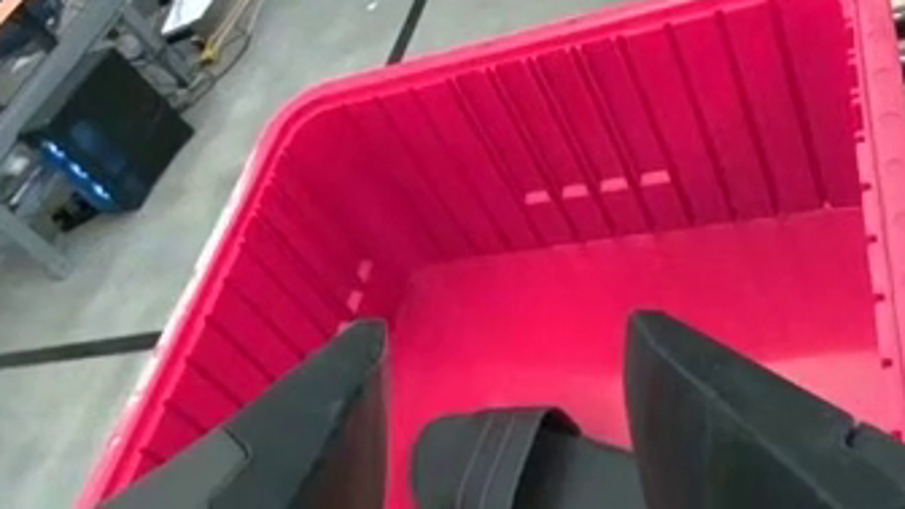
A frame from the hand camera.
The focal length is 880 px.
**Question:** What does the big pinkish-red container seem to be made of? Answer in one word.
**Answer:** Plastic

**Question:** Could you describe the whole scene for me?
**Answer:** Two dark gripper fingers reach over a large pinkish-red bin with ribbed walls, and a dark item with a wide strap, like a slide sandal, lies between them. Outside the bin is a grey floor with black lines. In the upper left, a black box with blue lights sits near a metal frame and some cables.

**Question:** how much do i slide the jaws over and up or down so they're lined up on the slide at (550, 494)
(in inches) Tell me briefly.
**Answer:** 2.1 inches to the right and 10.4 inches down.

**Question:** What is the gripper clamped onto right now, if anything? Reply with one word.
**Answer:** Nothing

